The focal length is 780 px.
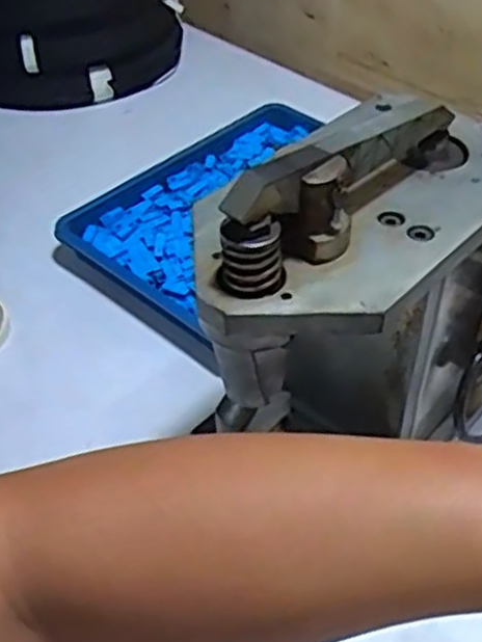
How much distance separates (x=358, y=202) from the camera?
1.468 ft

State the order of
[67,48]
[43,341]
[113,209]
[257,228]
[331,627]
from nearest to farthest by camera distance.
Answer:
[331,627], [257,228], [43,341], [113,209], [67,48]

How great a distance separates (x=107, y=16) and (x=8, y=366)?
0.44m

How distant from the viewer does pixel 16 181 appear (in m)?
0.82

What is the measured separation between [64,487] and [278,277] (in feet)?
0.50

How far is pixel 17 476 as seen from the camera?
31.4 centimetres

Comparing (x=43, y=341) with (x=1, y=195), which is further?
(x=1, y=195)

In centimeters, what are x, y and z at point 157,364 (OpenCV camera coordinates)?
(-7.0, 3.6, 66.4)

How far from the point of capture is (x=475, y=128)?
0.50m

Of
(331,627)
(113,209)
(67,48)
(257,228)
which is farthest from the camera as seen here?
(67,48)

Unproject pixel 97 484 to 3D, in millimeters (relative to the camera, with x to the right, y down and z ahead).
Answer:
(-54, 61, 297)

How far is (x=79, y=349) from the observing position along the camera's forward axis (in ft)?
2.19

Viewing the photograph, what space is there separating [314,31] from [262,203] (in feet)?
2.66

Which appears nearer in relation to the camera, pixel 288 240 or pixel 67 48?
pixel 288 240

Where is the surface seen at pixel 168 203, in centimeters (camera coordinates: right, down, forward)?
(-7.1, -11.8, 78.5)

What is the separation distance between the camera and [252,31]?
1.18 m

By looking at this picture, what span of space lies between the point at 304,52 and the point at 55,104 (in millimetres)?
382

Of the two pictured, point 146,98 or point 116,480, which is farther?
point 146,98

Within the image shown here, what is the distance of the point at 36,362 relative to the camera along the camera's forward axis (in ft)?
2.20

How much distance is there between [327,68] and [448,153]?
0.68 meters

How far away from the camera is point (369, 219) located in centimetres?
43.3

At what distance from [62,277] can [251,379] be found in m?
0.37

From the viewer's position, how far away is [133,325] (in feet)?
2.17
